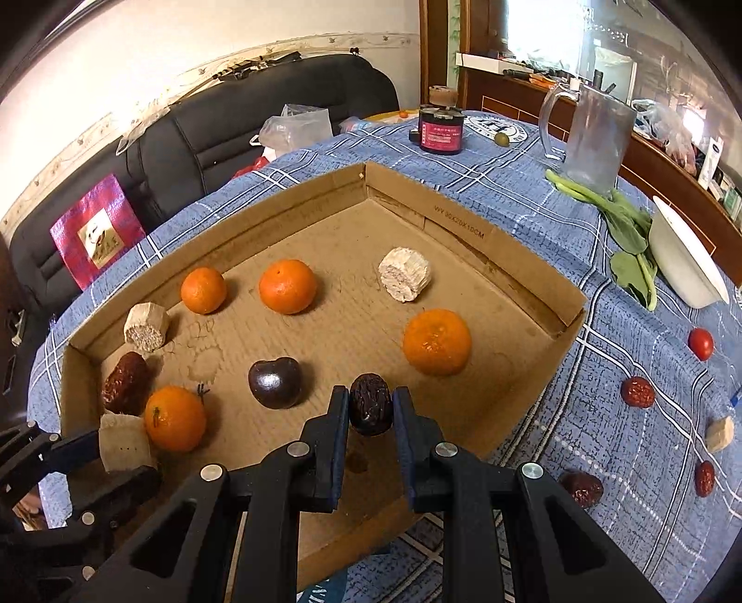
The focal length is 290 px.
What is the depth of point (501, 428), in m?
0.098
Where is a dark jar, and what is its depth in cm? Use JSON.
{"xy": [440, 130], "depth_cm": 28.1}
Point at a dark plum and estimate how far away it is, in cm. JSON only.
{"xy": [274, 383], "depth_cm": 12.3}
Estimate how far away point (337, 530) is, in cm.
10.1
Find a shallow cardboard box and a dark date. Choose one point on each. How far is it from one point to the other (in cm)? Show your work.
Shallow cardboard box: pixel (463, 222), depth ~ 17.1 cm
Dark date: pixel (370, 410), depth ~ 11.7 cm
Gap across the image ~ 11.9 cm
Depth gap = 17.1 - 11.7 = 5.4 cm
Distance = sqrt(gap across the image**2 + depth gap**2) = sqrt(11.9**2 + 5.4**2) = 13.1 cm
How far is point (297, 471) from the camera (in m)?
0.070
